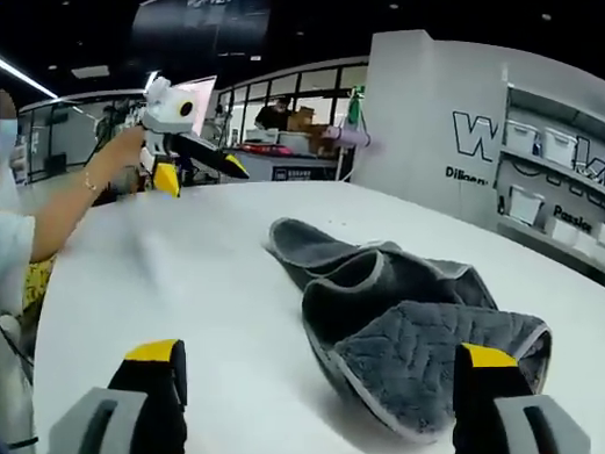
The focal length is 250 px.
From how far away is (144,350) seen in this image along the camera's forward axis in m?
0.081

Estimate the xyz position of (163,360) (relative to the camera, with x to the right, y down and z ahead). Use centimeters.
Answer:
(-5.7, 5.3, 7.6)

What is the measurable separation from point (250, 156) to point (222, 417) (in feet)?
8.245

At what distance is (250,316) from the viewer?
0.824 ft

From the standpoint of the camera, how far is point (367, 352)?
150 mm

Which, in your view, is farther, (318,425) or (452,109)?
(452,109)

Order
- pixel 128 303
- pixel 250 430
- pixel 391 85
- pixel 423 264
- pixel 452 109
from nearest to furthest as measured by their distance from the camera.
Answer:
pixel 250 430
pixel 423 264
pixel 128 303
pixel 452 109
pixel 391 85

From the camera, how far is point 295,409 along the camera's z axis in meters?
0.151

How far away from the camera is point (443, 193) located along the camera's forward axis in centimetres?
229.5

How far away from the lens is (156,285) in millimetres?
270

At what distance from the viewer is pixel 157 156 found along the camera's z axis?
0.253 meters

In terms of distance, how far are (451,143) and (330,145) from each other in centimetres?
139.9

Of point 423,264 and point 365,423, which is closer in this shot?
point 365,423

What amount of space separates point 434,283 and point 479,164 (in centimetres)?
253.5

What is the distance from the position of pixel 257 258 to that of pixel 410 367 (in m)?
0.285

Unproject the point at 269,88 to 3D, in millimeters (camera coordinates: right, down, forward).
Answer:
(-774, -3075, 4817)

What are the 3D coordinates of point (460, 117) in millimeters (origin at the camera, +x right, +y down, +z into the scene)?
(1626, -1160, 1986)

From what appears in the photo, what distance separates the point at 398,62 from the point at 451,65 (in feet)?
2.089

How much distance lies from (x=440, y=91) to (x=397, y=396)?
2.866 m

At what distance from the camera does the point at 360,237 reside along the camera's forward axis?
51.6cm

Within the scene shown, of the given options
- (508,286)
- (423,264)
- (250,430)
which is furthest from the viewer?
(508,286)

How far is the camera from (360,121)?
237.8 cm

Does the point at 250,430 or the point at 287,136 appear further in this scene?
the point at 287,136
